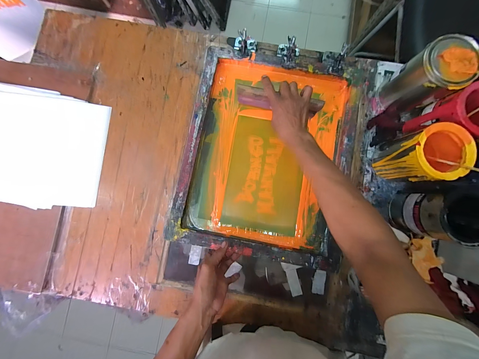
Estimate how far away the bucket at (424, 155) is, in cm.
46.2
